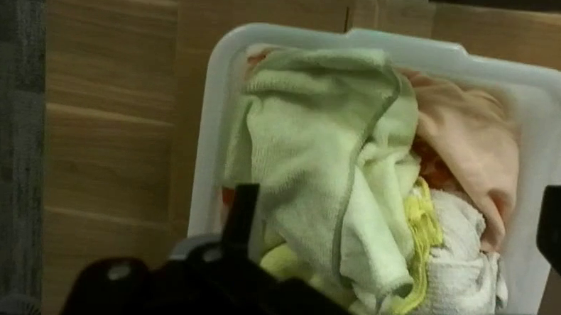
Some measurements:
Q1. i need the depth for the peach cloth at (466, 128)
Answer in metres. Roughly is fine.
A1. Looks like 0.39 metres.

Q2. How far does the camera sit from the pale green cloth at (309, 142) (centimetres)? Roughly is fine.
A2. Roughly 36 centimetres from the viewpoint.

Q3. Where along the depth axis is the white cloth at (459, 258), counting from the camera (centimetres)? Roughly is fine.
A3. Approximately 38 centimetres.

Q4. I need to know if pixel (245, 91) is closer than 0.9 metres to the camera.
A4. Yes.

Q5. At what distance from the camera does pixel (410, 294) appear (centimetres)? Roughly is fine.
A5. It's roughly 38 centimetres from the lens.

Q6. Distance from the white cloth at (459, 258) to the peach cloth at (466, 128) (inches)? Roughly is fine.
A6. ~4 inches

